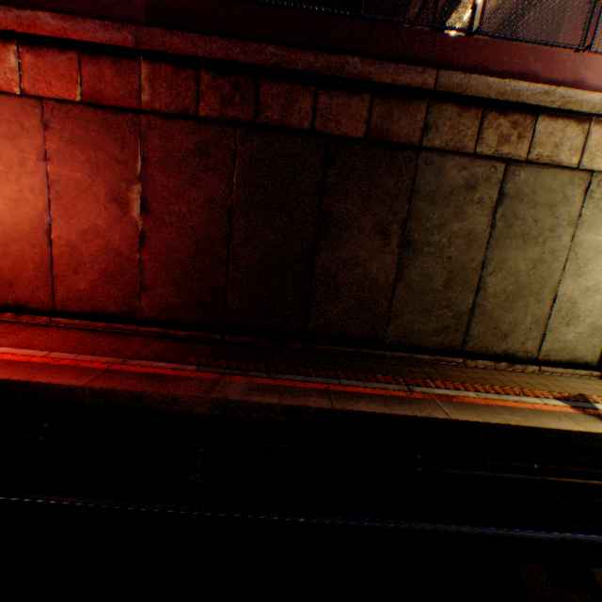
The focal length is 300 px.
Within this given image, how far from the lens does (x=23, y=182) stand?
6617 millimetres

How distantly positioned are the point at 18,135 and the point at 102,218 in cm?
229

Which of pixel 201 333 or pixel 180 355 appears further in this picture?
pixel 201 333

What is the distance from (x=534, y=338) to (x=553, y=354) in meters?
0.70

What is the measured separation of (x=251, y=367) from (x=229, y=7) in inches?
289

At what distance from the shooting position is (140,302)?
7.23 meters

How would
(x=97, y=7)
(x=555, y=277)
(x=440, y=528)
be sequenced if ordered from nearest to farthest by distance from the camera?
(x=440, y=528), (x=97, y=7), (x=555, y=277)

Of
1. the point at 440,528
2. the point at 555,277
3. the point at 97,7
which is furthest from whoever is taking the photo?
the point at 555,277

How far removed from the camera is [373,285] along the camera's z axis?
23.9ft

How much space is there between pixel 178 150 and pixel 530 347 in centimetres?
972

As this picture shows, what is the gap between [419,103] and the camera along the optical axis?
6.42 metres

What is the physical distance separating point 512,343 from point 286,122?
7.61 m

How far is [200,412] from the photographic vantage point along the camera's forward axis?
4.94 metres

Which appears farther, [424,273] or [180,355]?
[424,273]

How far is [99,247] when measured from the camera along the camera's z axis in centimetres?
694

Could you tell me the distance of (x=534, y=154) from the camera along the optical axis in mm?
6688

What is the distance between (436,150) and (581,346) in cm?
624

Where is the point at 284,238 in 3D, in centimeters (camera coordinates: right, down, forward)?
(-38, -146, 700)

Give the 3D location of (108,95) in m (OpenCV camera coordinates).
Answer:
(-4.00, -4.27, 6.25)

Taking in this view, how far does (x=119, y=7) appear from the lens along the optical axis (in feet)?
20.0

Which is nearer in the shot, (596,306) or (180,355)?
(180,355)

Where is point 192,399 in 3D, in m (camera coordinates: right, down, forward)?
(-1.76, 1.59, 4.88)

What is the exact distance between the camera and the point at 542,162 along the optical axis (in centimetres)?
673
